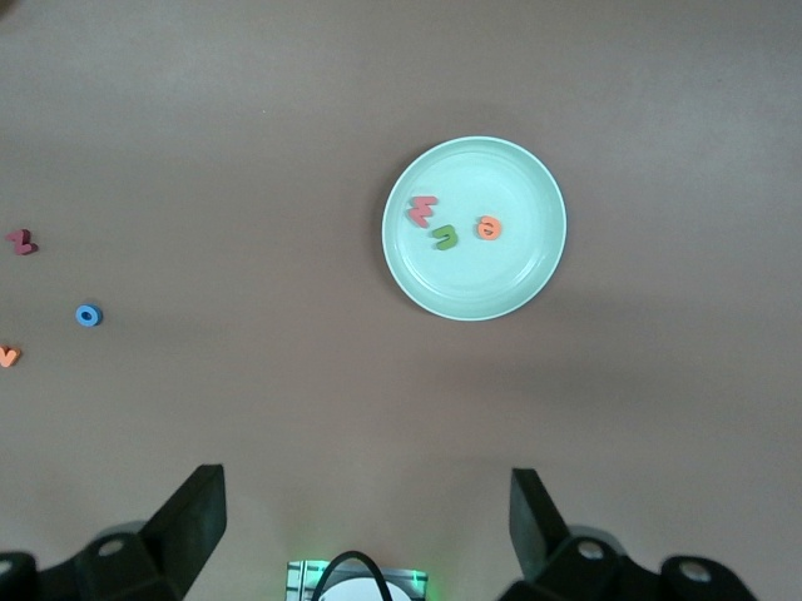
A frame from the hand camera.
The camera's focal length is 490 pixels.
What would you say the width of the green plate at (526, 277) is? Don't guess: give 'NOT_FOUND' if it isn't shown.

198mm.

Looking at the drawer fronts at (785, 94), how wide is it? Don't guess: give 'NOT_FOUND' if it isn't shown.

NOT_FOUND

